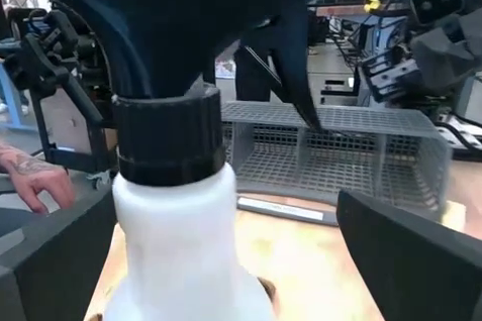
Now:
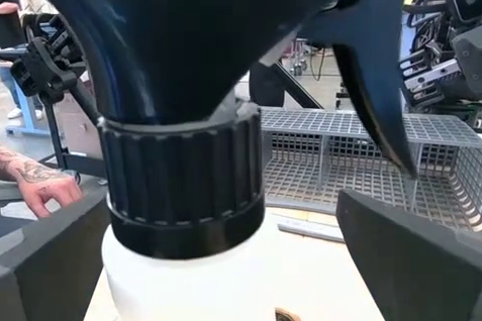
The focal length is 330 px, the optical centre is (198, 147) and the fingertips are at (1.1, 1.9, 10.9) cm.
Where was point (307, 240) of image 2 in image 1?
[285, 222]
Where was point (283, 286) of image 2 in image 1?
[263, 261]
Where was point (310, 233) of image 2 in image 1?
[288, 215]
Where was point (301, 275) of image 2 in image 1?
[279, 251]
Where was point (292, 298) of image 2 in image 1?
[270, 271]
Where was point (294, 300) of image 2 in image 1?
[272, 272]
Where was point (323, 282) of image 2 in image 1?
[298, 257]
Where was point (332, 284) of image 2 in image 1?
[306, 259]
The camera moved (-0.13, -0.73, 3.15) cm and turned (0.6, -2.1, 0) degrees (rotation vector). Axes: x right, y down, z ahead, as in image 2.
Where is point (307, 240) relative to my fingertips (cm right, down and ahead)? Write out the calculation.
Same point in image 1: (285, 222)
Lens distortion: small
Without the rotation = (285, 222) rotated by (-0.6, 2.1, 0) degrees = (298, 226)
Disparity in y = 226 − 240 = -14 px
Pixels from centre = 226 − 147 = 79 px
Depth = (focal length × move down − pixels from centre × move ahead) / disparity = (330 × (-0.73) − 79 × 3.15) / (-14) = (-240.9 − 248.85) / (-14) = -489.75 / (-14) = 35.0 cm
Right of the camera = (x − centre x) × depth / focal length = (307 − 198) × 35.0 / 330 = 11.6 cm
Down from the camera = (y − centre y) × depth / focal length = (240 − 147) × 35.0 / 330 = 9.9 cm
From the fingertips = (right, down, depth) − fingertips = (11.6, 9.9, 35.0) − (1.1, 1.9, 10.9) = (10.5, 8.0, 24.1) cm
Between the fingers? no
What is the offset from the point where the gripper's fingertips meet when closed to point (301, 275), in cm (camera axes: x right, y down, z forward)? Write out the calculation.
Same point in image 1: (279, 251)
Lens distortion: small
Without the rotation = (279, 251) rotated by (-0.6, 2.1, 0) degrees = (292, 256)
Disparity in y = 256 − 275 = -19 px
Pixels from centre = 256 − 147 = 109 px
Depth = (focal length × move down − pixels from centre × move ahead) / disparity = (330 × (-0.73) − 109 × 3.15) / (-19) = (-240.9 − 343.35) / (-19) = -584.25 / (-19) = 30.8 cm
Right of the camera = (x − centre x) × depth / focal length = (301 − 198) × 30.8 / 330 = 9.6 cm
Down from the camera = (y − centre y) × depth / focal length = (275 − 147) × 30.8 / 330 = 11.9 cm
From the fingertips = (right, down, depth) − fingertips = (9.6, 11.9, 30.8) − (1.1, 1.9, 10.9) = (8.5, 10.0, 19.9) cm
Between the fingers? no
